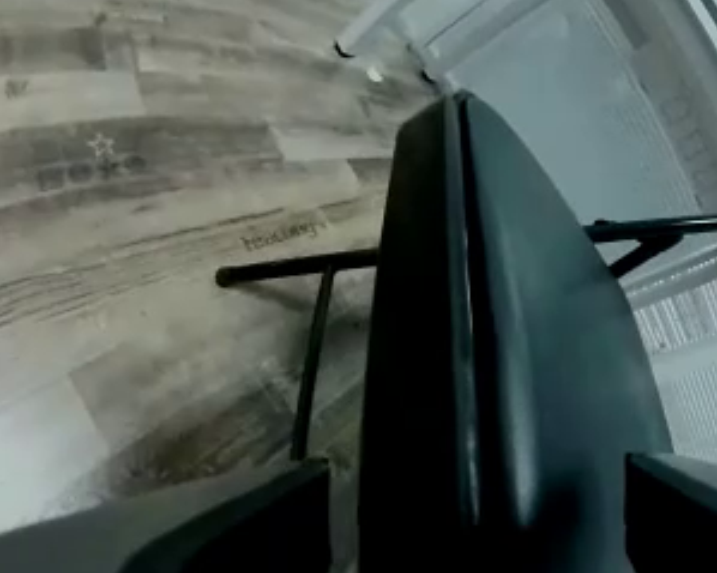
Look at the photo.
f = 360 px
Q: When you look at this photo, can you tell me which of the two, the spot at 691,322 or the spot at 291,269, is positioned farther away from the camera that took it? Reply in plain English.
A: The spot at 691,322 lies farther out.
Q: Which is the far one, the spot at 394,99 or the spot at 682,68? Reply in plain English.
A: The more distant is the spot at 394,99.
Q: nearer the camera? the spot at 334,137 or the spot at 583,140
Reply in plain English.
A: The spot at 334,137 is closer to the camera.
Q: how about the spot at 715,444, is it farther than 2000 millimeters from the camera
Answer yes or no.
A: no
Q: What is the Euclidean distance between the spot at 583,140 and the spot at 291,269? A rough figure will do. Reply in plain English.
A: 1128 millimeters or so.
Q: distance between the spot at 394,99 and the spot at 691,322? A rough figure will do. Reply in plain English.
A: The distance is about 1319 millimeters.
